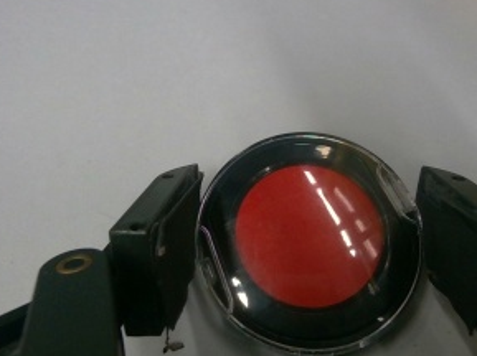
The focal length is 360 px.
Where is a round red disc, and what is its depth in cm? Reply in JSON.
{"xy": [306, 248], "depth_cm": 9.4}
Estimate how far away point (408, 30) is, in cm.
14.3
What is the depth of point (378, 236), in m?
0.096
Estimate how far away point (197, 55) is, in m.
0.136
